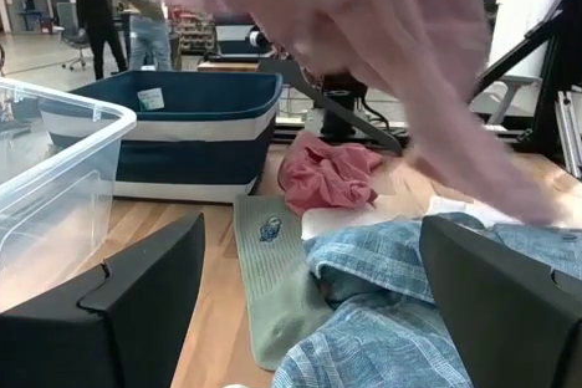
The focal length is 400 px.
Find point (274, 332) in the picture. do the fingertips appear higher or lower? higher
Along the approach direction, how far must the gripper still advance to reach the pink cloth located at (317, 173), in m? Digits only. 0.42
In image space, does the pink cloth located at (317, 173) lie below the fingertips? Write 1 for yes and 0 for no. 0
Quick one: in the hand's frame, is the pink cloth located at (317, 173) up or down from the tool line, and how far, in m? down 0.14
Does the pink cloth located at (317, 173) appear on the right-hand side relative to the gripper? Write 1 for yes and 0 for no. 1
